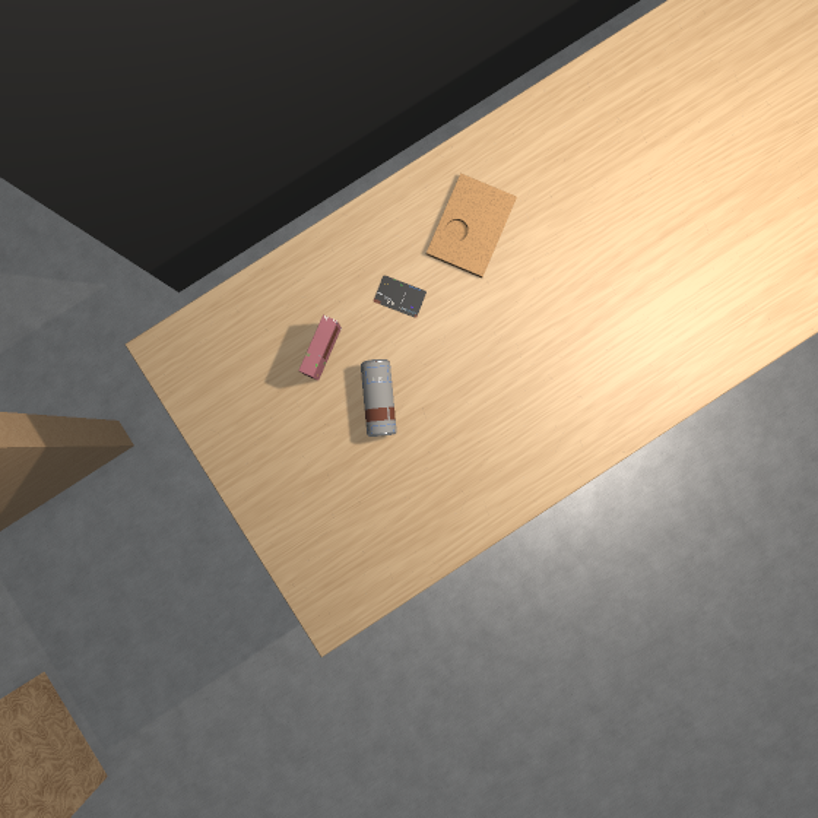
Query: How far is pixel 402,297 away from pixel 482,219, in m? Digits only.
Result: 0.203
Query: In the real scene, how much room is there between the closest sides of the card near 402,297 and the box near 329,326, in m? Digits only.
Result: 0.076
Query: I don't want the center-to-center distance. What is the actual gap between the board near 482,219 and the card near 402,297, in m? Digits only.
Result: 0.062
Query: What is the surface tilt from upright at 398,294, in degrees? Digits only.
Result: 90
